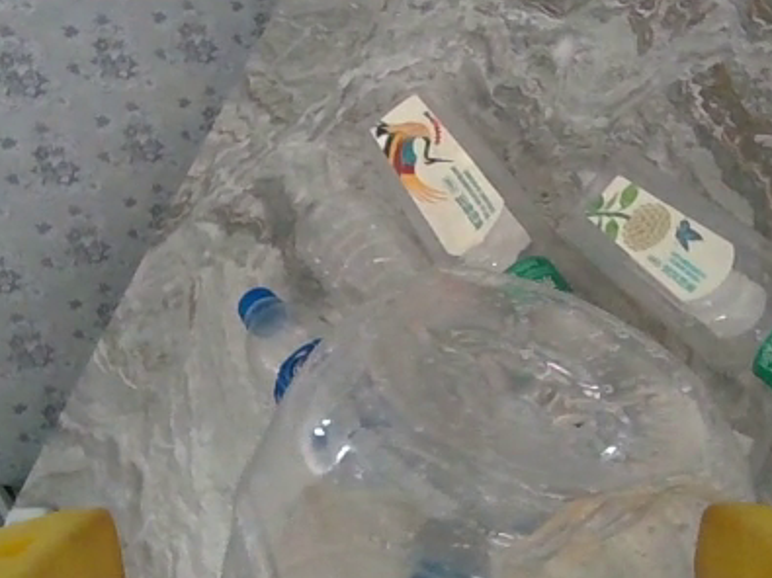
Given the green-capped bottle near (726, 291), is the bird-label bottle near (438, 180) left or right of it in the image?
Answer:
Left.
Assuming the green-capped bottle near (726, 291) stays put, should the bird-label bottle near (438, 180) be carried down or up in the picture to reach it?
Answer:
Down.
